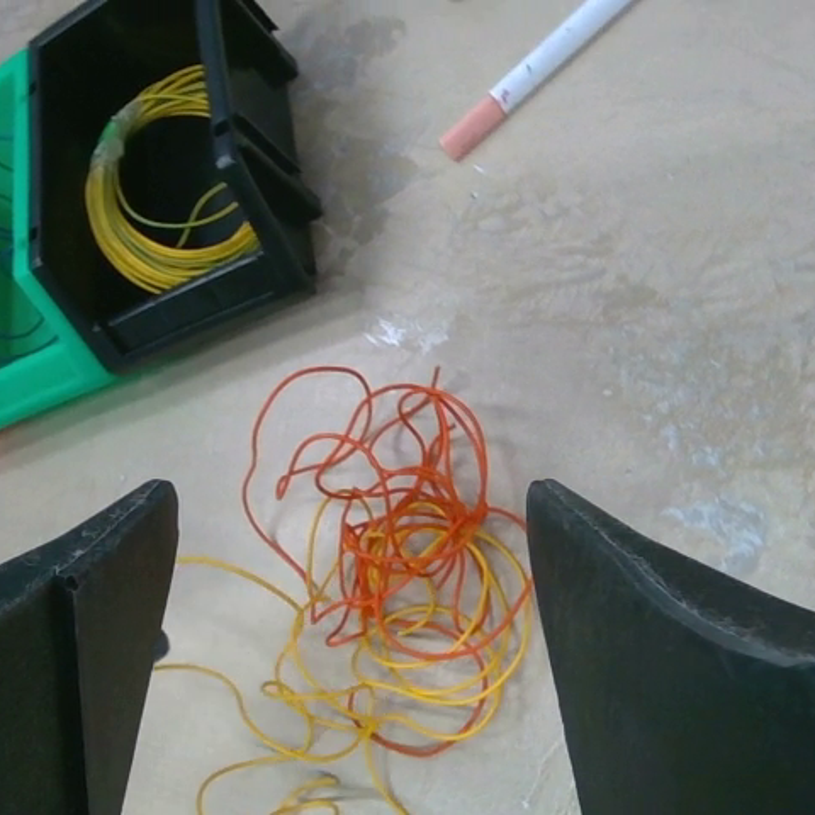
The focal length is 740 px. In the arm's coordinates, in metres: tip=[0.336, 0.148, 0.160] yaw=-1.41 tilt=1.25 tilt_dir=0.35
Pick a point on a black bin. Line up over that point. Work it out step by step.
Black bin: at (121, 43)
Going straight down, the gripper lands at: (555, 566)
Offset right in the picture: about -0.186 m
Offset up in the picture: about 0.276 m
Picture right, in the arm's axes = (cos(yaw), sin(yaw)) = (cos(-1.41), sin(-1.41)) = (0.160, -0.987)
Picture up, in the arm's axes = (-sin(yaw), cos(yaw)) = (0.987, 0.160)
Move = offset right * picture right + offset up * picture up = -0.186 * (0.160, -0.987) + 0.276 * (0.987, 0.160) = (0.243, 0.228) m
Target = tip + move = (0.336, 0.148) + (0.243, 0.228) = (0.579, 0.376) m
Distance to move = sqrt(0.243^2 + 0.228^2) = 0.333 m
Lined up before moving (within 0.02 m)? 0.333 >= 0.02, so no
